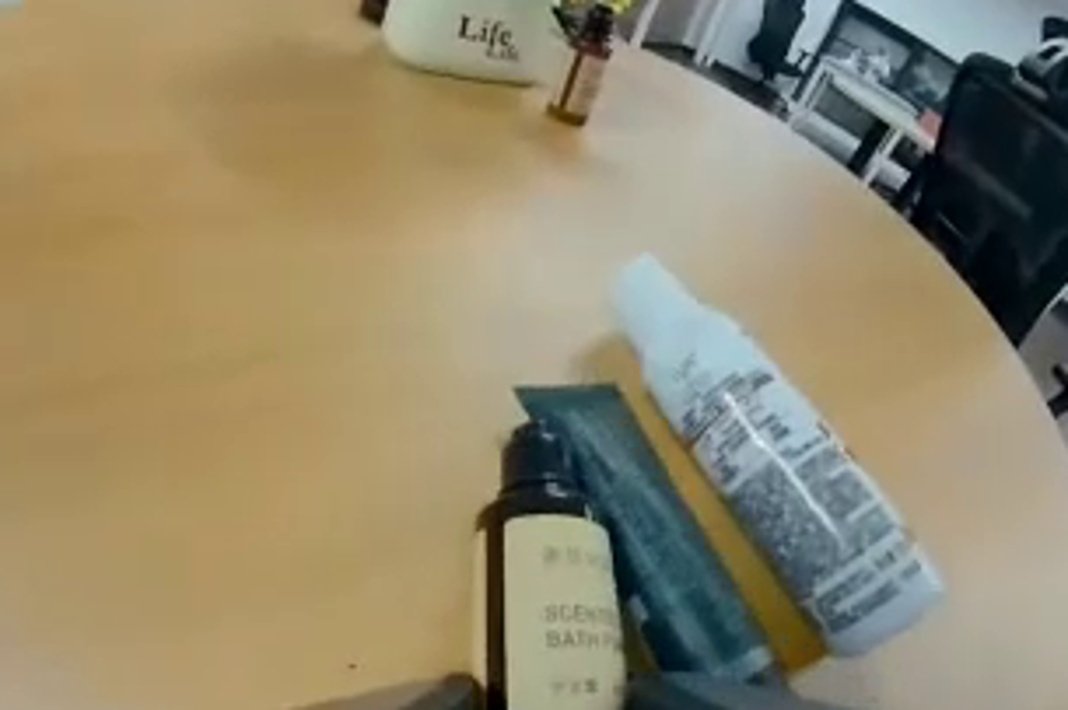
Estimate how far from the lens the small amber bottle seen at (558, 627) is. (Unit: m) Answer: Roughly 0.10 m.
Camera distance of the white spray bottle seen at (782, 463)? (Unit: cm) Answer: Roughly 14 cm.
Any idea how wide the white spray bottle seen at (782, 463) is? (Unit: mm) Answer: Roughly 38 mm.
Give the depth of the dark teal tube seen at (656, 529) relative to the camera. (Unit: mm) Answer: Roughly 132 mm.
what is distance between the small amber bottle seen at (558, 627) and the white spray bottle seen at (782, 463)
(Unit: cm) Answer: Roughly 8 cm.
